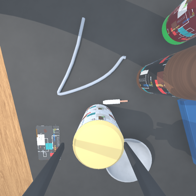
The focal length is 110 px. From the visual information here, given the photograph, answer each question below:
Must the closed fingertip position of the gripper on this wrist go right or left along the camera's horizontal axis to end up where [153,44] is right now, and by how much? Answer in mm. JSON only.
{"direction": "right", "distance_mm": 122}

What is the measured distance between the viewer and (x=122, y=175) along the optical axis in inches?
10.24

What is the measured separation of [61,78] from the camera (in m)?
0.248

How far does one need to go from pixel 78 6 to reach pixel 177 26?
195 mm

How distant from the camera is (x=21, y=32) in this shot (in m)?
0.237

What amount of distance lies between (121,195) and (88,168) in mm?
110

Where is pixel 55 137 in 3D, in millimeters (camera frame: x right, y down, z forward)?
(-100, 93, 264)

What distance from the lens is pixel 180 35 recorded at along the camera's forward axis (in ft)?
0.668

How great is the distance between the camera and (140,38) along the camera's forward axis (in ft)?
0.782

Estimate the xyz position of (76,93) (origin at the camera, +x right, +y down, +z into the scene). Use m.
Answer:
(-0.049, -0.011, 0.252)

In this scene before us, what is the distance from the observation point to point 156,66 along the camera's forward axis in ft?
0.557

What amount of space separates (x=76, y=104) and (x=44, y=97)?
7.4cm

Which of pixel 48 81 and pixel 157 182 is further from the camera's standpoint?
pixel 157 182

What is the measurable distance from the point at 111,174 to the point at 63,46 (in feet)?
0.987

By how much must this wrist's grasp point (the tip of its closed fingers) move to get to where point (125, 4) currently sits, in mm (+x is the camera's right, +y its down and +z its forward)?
(62, -247, 103)

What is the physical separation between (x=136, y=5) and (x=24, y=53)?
10.18 inches

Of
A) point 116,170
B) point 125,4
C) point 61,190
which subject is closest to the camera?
point 125,4

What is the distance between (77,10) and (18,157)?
1.445m

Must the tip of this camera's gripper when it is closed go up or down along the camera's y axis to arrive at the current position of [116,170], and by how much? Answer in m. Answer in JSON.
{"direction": "down", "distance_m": 0.117}

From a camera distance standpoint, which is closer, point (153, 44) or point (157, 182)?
point (153, 44)

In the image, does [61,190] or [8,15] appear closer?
[8,15]

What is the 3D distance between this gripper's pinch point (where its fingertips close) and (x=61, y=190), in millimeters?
253

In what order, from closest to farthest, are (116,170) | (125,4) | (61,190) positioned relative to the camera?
1. (125,4)
2. (116,170)
3. (61,190)

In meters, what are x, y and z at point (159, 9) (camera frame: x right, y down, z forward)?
(0.127, -0.184, 0.231)

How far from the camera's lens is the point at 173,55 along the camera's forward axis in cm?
14.5

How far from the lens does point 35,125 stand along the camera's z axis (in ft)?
0.858

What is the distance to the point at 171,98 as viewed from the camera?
0.832ft
